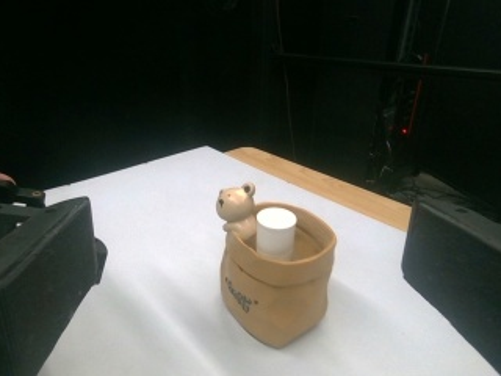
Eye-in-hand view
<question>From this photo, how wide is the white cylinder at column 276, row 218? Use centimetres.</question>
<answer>approx. 2.3 centimetres</answer>
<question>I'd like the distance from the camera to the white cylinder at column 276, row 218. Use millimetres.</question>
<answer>approx. 214 millimetres</answer>
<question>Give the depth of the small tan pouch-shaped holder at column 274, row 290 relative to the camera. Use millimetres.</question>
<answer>approx. 218 millimetres</answer>
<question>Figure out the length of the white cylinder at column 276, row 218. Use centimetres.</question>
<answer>approx. 3.3 centimetres</answer>
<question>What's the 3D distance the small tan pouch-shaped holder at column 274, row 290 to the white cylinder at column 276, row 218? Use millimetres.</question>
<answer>approx. 47 millimetres</answer>
